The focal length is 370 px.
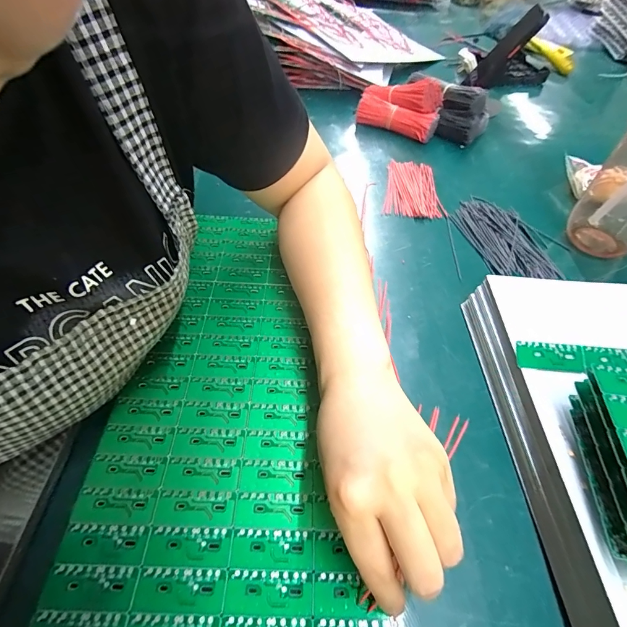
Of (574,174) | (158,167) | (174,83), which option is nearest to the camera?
(174,83)

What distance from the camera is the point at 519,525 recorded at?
232 mm

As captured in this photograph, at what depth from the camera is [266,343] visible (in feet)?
0.999

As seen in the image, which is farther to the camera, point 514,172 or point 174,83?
point 514,172

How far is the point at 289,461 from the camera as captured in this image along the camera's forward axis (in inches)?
9.62

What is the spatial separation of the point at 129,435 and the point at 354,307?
17.9 centimetres

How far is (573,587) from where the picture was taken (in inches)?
7.82

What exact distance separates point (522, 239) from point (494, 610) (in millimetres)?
343

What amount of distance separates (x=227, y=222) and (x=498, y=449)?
1.080 feet

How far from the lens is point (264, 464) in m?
0.243

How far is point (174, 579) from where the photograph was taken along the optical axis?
20.2 centimetres

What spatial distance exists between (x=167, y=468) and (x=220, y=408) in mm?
50

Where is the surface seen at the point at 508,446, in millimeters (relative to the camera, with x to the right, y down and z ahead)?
(139, 95, 261)

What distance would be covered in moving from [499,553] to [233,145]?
12.46 inches

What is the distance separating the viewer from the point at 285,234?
12.78 inches

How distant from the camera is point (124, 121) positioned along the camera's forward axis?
0.661 feet

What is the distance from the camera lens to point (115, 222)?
0.705 feet

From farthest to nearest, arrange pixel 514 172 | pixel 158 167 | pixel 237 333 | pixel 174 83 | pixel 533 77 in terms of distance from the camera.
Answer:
1. pixel 533 77
2. pixel 514 172
3. pixel 237 333
4. pixel 158 167
5. pixel 174 83

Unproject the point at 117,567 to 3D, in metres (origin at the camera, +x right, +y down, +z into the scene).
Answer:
(-0.110, 0.142, 0.205)

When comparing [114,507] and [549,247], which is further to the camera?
[549,247]

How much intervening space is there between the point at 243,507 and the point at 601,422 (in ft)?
0.701

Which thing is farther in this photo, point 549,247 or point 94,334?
point 549,247

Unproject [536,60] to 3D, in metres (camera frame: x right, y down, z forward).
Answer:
(0.454, -0.514, 0.746)
